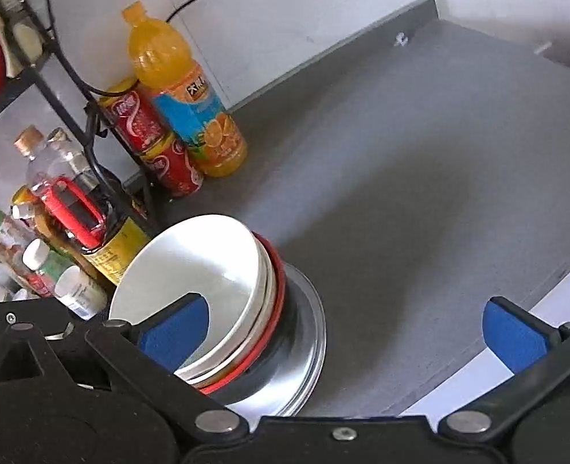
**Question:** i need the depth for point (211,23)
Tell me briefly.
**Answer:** 23 inches.

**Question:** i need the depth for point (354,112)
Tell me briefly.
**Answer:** 24 inches.

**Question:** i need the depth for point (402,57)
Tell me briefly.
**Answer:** 26 inches.

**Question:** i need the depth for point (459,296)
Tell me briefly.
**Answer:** 15 inches.

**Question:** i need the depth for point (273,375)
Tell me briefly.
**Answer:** 14 inches.

